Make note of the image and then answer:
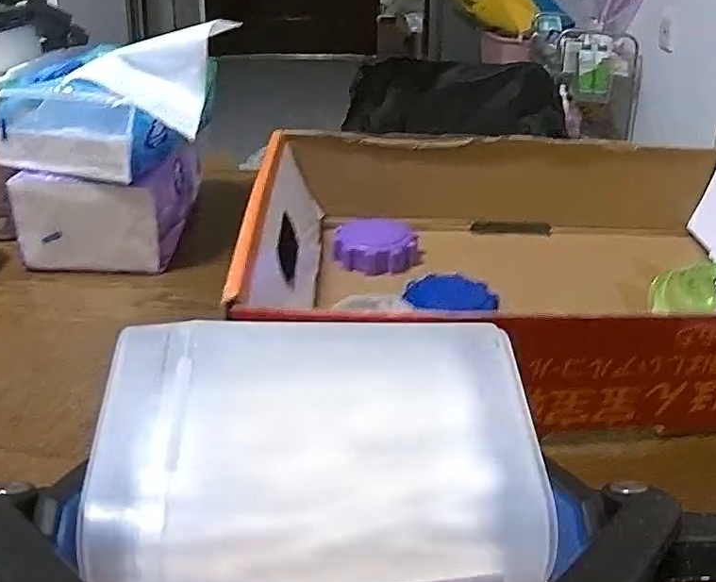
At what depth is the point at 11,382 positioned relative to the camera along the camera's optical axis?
0.328 metres

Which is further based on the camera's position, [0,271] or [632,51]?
[632,51]

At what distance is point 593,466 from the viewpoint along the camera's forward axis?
0.940 feet

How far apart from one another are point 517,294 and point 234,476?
0.328m

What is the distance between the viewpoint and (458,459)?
0.118 meters

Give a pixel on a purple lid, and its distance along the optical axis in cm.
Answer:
(376, 246), 42.8 cm

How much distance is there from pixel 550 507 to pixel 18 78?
0.424 meters

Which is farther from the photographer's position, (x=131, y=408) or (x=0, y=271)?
(x=0, y=271)

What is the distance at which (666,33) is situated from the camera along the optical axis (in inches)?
65.74

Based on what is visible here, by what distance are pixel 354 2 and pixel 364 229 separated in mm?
4365

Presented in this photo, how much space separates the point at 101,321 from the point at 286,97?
341.4 cm

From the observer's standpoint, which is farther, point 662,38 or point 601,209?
point 662,38

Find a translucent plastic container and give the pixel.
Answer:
[313, 480]

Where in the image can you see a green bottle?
(709, 287)

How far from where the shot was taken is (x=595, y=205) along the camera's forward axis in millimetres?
482

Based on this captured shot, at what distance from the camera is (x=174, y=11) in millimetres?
3785

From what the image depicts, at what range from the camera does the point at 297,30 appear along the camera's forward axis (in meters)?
4.487

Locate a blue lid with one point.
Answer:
(452,293)

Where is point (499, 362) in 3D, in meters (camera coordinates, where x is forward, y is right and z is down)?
(0.137, 0.028, 0.014)

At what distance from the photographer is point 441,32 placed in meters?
2.864

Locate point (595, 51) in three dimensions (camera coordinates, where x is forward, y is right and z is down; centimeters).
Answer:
(174.3, 64.3, -63.7)
